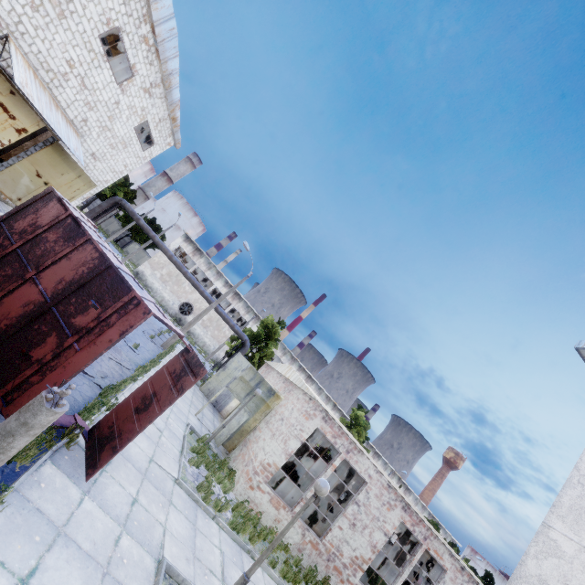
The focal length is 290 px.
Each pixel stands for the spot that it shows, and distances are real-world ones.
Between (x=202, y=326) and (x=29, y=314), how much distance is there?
39.0 meters

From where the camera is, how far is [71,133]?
1512cm

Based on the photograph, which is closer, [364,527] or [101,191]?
[364,527]

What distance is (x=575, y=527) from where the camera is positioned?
3613 mm

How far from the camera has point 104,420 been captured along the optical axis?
22.5 ft

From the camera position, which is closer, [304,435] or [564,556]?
[564,556]

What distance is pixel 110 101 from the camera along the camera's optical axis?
1596cm

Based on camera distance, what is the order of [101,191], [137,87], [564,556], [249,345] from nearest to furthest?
1. [564,556]
2. [137,87]
3. [249,345]
4. [101,191]

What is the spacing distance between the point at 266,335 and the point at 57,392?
24.9m

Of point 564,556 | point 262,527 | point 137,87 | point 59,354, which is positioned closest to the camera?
point 564,556

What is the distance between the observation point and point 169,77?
1708 centimetres

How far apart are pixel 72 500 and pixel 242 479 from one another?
27.5 feet

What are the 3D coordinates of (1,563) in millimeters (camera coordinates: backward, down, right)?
(-3715, 3442, -3697)

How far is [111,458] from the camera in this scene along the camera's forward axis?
19.3 feet

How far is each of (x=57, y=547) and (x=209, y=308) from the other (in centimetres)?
1899

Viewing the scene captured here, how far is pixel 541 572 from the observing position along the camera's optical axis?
3504mm

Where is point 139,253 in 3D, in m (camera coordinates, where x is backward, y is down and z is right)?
(-60.41, -8.02, -31.62)

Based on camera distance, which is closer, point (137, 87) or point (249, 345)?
point (137, 87)

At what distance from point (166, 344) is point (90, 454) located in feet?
54.2

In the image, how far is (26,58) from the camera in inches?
453

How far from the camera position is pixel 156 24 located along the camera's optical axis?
1386cm

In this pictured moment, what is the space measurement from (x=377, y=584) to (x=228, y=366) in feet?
47.4

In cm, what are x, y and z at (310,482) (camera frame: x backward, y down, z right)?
(-2388, 1548, 145)
